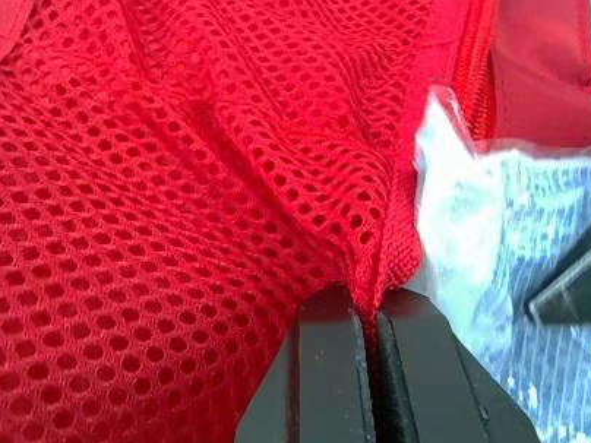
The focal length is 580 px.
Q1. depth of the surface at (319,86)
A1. 0.131 meters

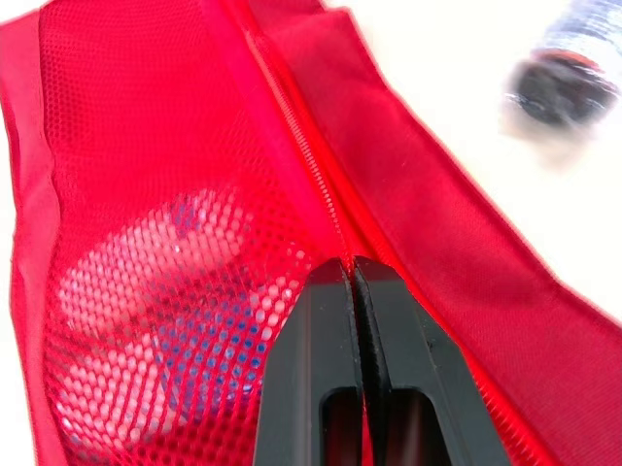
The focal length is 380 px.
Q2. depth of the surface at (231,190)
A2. 0.119 meters

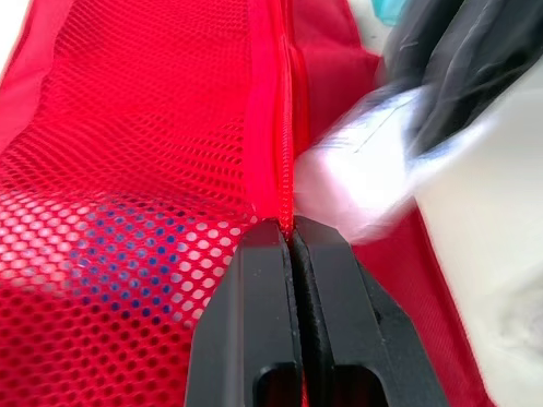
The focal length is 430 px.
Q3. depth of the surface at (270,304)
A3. 0.064 meters

